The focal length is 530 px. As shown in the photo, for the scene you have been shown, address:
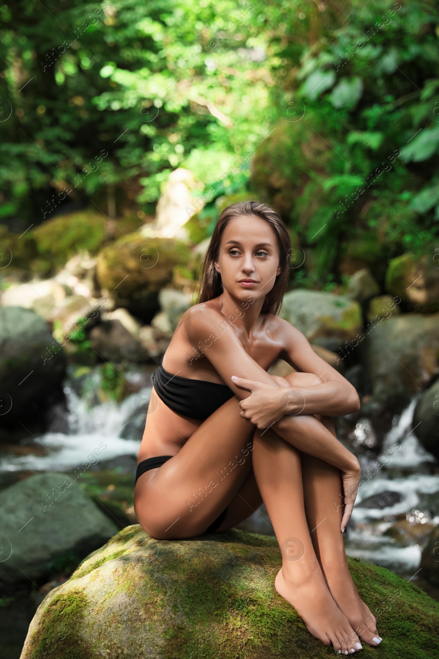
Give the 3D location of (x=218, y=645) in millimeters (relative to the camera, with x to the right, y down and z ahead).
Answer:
(-2, 1024, 1708)

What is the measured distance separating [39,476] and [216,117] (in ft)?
32.7

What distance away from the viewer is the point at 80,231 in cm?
1205

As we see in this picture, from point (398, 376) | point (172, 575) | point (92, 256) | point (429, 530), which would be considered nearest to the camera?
point (172, 575)

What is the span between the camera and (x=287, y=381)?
1.97m

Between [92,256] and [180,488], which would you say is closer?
[180,488]

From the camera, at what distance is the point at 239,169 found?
33.0 ft

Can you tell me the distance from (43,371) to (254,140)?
20.5ft

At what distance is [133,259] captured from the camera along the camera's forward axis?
29.2 ft

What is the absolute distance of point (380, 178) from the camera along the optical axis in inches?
307

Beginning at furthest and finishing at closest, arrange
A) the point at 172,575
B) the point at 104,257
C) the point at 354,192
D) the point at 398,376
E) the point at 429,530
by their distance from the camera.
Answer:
the point at 104,257, the point at 354,192, the point at 398,376, the point at 429,530, the point at 172,575

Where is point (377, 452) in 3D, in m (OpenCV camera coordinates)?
(1.69, 1.32, 5.62)

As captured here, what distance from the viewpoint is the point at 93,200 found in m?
13.5

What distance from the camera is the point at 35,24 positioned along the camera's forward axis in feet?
39.4

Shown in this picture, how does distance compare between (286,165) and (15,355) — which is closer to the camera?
(15,355)

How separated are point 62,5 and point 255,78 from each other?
5.16 metres

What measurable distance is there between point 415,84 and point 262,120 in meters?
3.01

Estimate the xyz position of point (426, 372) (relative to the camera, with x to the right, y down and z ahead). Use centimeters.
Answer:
(227, 47, 579)

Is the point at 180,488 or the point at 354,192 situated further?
the point at 354,192

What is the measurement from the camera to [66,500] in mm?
3334

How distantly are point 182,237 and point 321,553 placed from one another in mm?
9001

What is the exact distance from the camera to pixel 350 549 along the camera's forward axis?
3.96 metres

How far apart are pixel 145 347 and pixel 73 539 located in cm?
509
